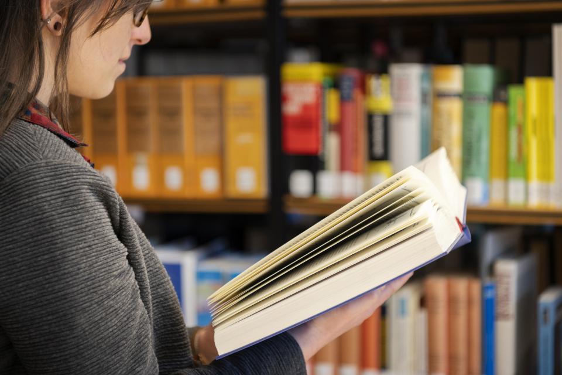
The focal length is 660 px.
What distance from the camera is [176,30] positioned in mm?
1911

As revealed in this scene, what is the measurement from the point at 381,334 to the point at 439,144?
1.66 feet

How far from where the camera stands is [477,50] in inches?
69.2

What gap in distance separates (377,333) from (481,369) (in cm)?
27

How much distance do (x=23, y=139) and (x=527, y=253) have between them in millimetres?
1499

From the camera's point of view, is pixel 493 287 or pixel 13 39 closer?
pixel 13 39

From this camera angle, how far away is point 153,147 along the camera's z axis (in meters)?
1.83

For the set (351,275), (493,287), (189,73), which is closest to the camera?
(351,275)

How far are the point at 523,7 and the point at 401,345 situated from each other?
2.85 feet

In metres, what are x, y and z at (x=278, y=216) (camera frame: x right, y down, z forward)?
(-0.01, 0.08, 1.71)

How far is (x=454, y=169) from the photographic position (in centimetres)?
160

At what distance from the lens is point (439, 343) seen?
1638 mm

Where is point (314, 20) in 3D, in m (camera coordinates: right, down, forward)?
(0.09, -0.47, 1.85)

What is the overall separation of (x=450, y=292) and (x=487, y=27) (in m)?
0.76

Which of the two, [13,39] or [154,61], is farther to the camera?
[154,61]

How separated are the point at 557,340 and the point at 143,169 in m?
1.16

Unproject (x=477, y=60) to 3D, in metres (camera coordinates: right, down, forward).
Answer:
(0.53, -0.34, 1.76)

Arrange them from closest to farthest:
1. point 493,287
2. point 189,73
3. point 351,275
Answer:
point 351,275, point 493,287, point 189,73

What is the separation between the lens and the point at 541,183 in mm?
1547

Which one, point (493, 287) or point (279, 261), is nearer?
point (279, 261)

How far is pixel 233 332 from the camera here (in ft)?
2.32

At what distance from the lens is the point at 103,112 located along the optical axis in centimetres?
186

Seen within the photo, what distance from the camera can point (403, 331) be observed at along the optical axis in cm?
166
